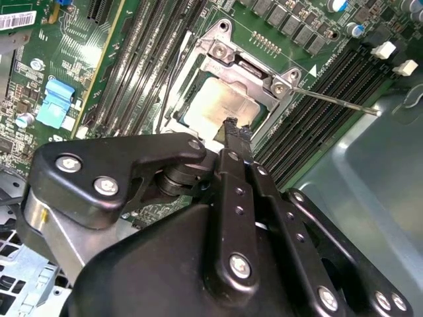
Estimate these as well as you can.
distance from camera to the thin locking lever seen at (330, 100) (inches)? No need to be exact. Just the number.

7

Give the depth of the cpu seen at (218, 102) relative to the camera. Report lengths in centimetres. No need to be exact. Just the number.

18

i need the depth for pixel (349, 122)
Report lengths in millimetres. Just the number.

193

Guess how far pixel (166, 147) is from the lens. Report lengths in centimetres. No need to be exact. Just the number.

10

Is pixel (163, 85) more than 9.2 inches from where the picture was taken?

No

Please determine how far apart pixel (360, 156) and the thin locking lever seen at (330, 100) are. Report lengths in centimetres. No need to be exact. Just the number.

4

